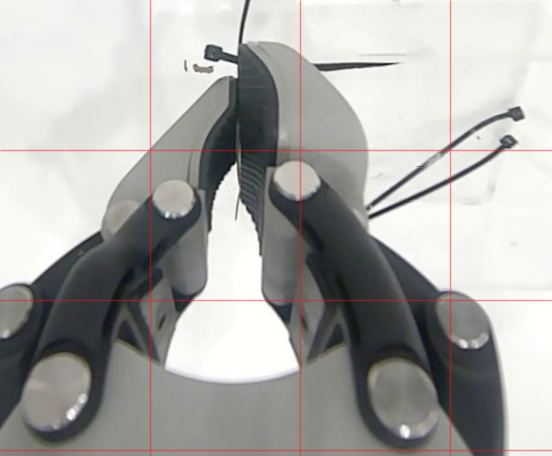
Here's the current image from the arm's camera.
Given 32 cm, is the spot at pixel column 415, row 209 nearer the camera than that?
Yes
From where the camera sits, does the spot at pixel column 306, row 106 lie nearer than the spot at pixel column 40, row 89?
Yes
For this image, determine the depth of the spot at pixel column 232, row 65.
About 17 cm
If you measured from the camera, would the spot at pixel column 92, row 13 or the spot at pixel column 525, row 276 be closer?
The spot at pixel column 92, row 13
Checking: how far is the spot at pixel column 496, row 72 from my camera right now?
About 18 cm
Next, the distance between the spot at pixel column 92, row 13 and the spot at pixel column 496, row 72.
About 16 cm
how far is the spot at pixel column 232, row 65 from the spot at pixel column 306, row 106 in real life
About 8 cm
